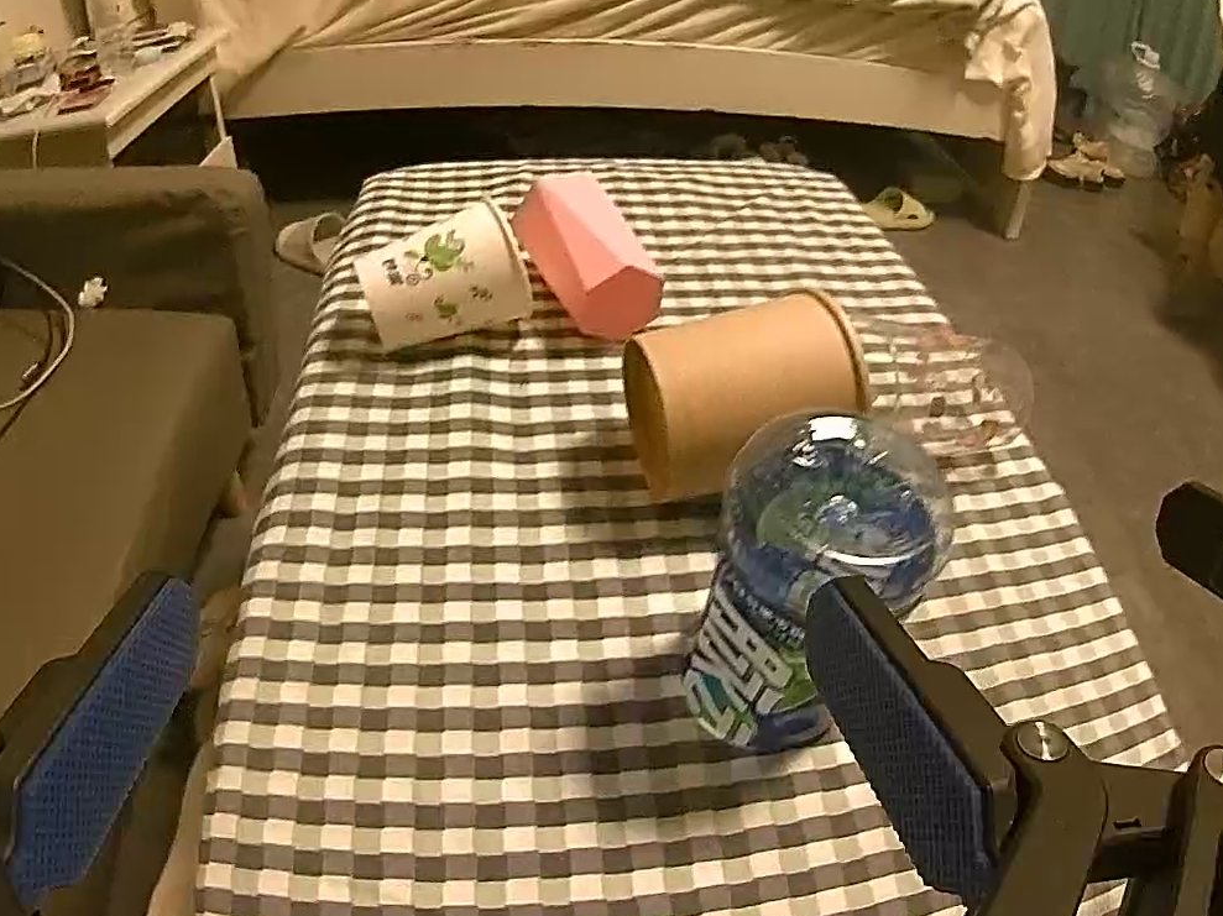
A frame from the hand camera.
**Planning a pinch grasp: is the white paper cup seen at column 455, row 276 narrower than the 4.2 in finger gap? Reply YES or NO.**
YES

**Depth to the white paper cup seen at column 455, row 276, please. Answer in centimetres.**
Around 37.9 cm.

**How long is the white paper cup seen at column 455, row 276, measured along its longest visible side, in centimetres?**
8.1 cm.

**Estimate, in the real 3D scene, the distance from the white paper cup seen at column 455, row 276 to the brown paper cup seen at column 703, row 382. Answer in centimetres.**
Close to 14.6 cm.

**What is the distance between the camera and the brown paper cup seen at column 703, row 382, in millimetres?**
About 287 mm.

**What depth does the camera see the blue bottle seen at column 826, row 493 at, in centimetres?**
I'd say 19.1 cm.

